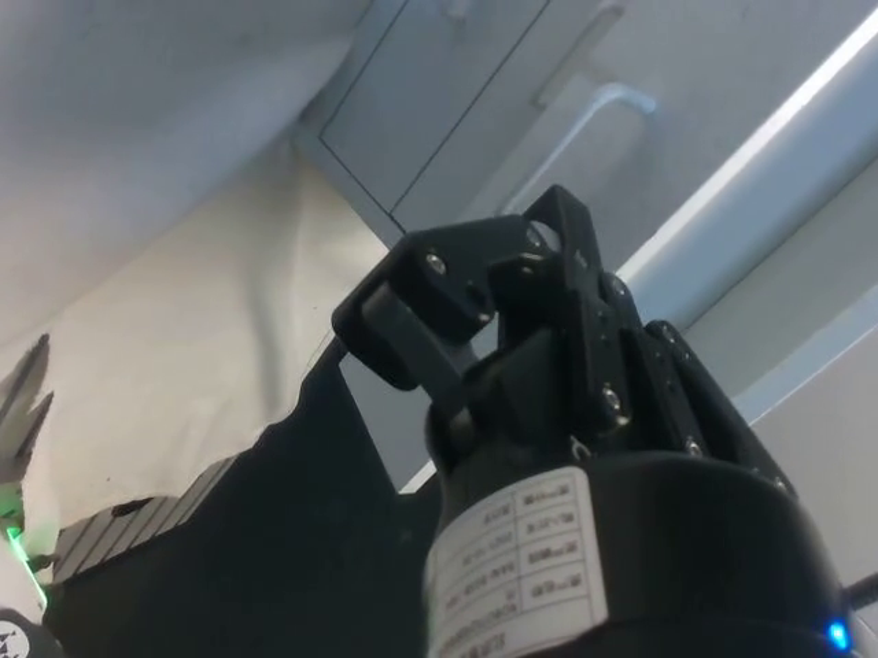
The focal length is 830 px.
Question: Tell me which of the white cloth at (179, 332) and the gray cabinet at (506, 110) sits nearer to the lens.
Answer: gray cabinet

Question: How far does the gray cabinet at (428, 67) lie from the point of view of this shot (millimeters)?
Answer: 520

